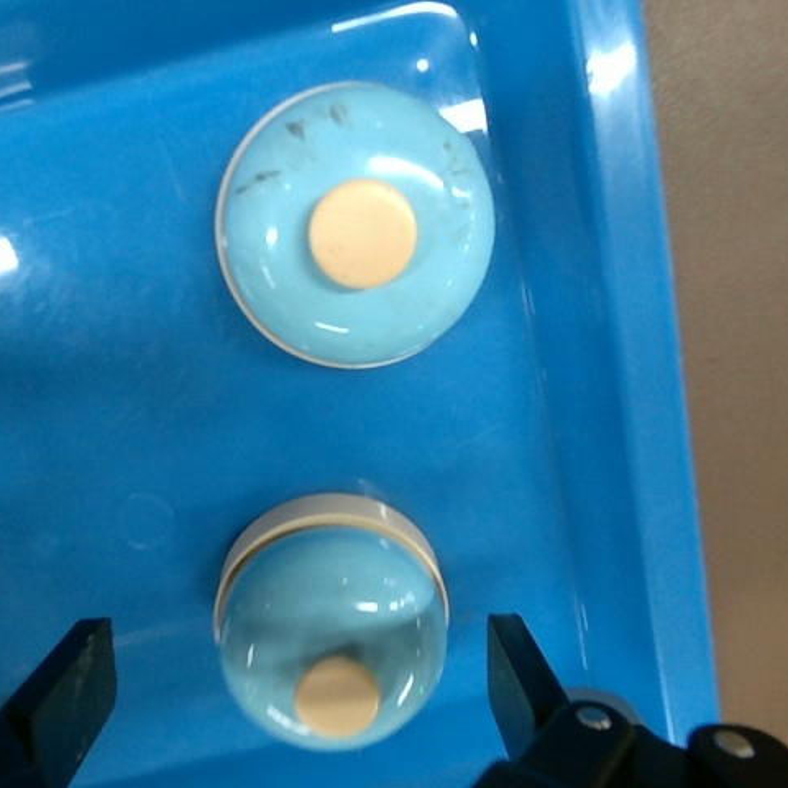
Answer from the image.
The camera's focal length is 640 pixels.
- finger alignment to the blue tray at 54,417: left by 6.5 centimeters / up by 5.3 centimeters
- gripper approach offset of the blue tray at 54,417: 1.2 centimeters
